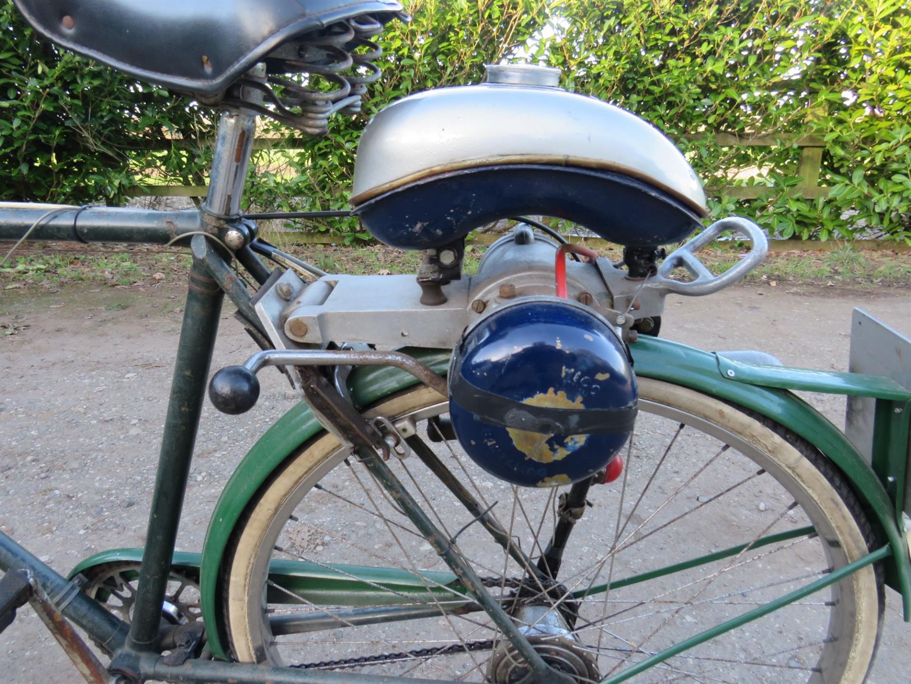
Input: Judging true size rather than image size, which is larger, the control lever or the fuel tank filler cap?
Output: control lever
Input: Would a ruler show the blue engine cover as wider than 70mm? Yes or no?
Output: yes
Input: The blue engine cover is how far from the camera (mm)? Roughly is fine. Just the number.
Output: 802
